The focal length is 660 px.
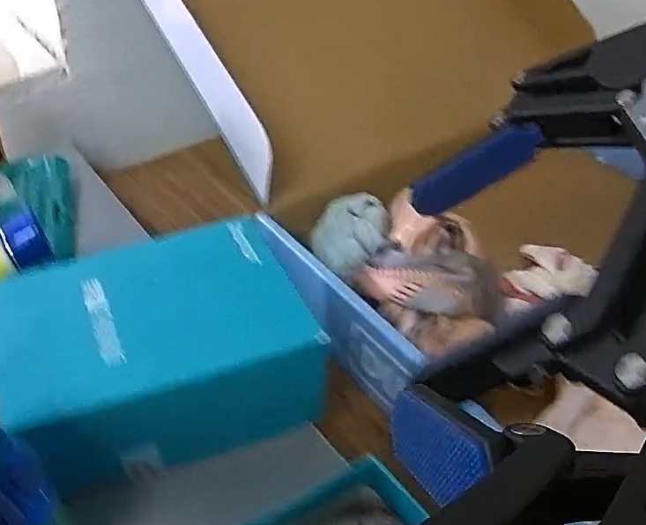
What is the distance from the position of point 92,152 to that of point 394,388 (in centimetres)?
33.1

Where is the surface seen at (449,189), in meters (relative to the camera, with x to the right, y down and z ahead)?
(0.051, -0.028, 0.258)

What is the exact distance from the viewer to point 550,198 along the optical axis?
485mm

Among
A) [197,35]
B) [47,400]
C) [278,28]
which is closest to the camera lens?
[47,400]

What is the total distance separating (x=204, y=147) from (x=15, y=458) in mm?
377

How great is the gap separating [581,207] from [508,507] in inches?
17.36

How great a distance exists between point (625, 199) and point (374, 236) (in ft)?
0.806

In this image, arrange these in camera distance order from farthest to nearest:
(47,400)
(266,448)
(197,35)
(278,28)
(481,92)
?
(481,92) > (278,28) > (197,35) > (266,448) > (47,400)

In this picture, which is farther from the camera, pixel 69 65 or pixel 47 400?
pixel 69 65

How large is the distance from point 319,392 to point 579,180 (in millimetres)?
331

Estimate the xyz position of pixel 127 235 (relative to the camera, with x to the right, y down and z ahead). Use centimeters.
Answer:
(-11.7, -1.6, 38.6)

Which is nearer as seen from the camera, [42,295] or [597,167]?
[42,295]

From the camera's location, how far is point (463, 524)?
0.074 meters

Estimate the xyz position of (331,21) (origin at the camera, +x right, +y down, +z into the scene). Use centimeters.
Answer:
(1.0, -16.9, 44.7)

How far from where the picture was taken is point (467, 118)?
0.456 m

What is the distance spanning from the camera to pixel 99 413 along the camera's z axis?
22.7cm

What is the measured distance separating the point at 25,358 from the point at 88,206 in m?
0.188

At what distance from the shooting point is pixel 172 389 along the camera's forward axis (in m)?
0.236

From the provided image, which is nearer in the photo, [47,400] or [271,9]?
[47,400]

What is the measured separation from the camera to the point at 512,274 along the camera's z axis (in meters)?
0.376

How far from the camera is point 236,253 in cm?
29.1

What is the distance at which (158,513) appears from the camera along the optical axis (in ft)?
0.823

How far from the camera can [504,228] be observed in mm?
455
